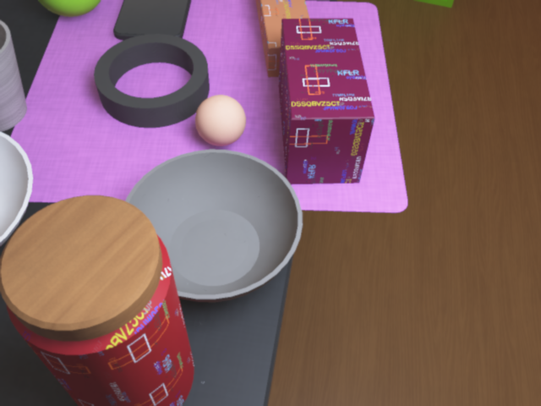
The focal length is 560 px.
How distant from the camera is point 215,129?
0.454 m

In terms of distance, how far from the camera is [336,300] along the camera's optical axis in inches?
43.83

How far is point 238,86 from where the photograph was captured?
0.530 metres

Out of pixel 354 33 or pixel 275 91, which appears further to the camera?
pixel 275 91

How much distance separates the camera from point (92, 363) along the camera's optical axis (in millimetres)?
244

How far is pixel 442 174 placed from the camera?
131.6 centimetres

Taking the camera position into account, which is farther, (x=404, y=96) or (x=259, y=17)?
(x=404, y=96)

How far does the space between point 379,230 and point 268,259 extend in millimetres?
849

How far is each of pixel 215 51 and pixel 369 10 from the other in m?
0.179

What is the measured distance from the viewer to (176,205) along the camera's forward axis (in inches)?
16.89

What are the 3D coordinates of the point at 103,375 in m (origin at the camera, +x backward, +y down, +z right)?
(-0.257, 0.079, -0.077)

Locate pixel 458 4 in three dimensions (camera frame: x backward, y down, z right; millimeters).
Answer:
(-1730, -613, 582)

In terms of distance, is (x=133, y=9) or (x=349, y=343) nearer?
(x=133, y=9)

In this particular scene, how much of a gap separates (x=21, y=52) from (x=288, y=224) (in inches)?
13.42

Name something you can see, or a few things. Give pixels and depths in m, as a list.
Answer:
- bowl (221, 221): 0.432 m
- box (323, 101): 0.410 m

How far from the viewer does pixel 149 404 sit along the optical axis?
0.306 meters

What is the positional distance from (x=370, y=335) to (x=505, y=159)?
0.588m

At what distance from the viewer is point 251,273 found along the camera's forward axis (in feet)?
1.315
